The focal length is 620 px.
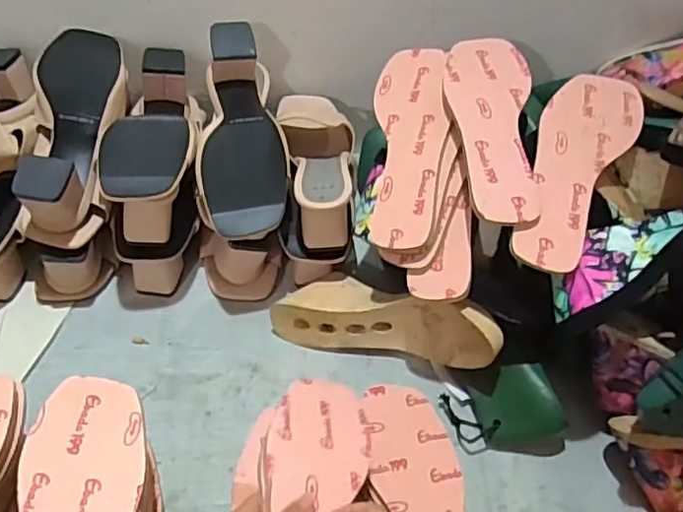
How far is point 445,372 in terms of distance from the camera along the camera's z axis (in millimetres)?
643

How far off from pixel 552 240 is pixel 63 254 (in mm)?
468

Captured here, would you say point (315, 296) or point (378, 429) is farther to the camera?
point (315, 296)

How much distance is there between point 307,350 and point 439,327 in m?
0.147

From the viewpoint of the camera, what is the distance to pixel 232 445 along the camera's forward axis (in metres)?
0.583

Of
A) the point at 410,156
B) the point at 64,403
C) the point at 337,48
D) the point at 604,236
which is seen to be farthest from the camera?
the point at 337,48

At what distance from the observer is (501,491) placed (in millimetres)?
572

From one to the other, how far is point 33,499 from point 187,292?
30.6cm

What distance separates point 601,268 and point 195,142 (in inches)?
15.80

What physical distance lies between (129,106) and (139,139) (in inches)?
6.70

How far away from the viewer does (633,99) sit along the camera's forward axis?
2.011 ft

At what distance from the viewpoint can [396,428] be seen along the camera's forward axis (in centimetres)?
57.7

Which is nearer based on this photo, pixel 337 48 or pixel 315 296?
pixel 315 296

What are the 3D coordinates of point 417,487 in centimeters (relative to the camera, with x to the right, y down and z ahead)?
(6.6, 20.2, 54.2)

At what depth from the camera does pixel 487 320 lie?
22.41 inches

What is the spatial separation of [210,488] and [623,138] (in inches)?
19.52

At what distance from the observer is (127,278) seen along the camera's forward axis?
2.274 feet

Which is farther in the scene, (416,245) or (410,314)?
(410,314)

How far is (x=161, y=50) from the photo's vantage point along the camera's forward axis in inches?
27.88

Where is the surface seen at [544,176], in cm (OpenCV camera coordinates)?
(18.0, -7.1, 55.8)

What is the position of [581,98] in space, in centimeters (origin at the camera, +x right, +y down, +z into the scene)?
(23.2, -15.2, 60.7)

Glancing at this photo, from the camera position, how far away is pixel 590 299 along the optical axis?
0.510 m

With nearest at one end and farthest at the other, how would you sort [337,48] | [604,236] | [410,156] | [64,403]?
[64,403], [604,236], [410,156], [337,48]
